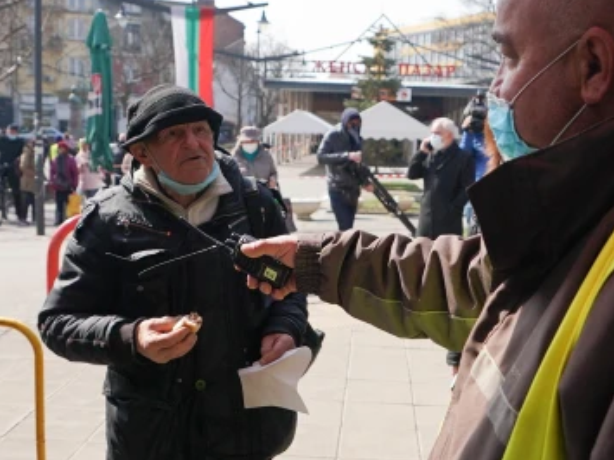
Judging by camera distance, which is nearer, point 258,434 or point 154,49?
point 258,434

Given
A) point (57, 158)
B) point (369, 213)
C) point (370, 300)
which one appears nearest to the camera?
point (370, 300)

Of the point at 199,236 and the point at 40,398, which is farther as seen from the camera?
the point at 40,398

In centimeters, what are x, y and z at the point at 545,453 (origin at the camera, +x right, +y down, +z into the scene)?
(31, 30, 111)

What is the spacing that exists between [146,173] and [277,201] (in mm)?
480

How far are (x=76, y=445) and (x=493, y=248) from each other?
4402 mm

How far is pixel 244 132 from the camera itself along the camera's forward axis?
11.1m

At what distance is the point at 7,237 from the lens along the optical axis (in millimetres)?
15366

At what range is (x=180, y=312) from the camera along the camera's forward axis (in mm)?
2808

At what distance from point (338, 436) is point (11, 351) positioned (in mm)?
3334

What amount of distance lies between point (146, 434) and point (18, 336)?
569 cm

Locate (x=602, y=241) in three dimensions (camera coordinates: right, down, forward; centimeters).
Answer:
(41, 2, 118)

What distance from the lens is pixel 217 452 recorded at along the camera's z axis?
2.77m

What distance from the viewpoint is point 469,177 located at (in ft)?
26.9

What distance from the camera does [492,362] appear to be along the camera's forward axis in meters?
1.34

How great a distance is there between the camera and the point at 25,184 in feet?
56.0

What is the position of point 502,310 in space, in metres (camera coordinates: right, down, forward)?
(0.33, 0.14, 1.44)

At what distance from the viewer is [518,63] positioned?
1.41m

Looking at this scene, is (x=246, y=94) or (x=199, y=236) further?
(x=246, y=94)

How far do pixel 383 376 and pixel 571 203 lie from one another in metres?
5.64

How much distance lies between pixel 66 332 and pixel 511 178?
6.09 feet

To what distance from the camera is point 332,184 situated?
10612 mm

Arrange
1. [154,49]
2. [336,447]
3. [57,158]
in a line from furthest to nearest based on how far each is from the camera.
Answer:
[154,49], [57,158], [336,447]
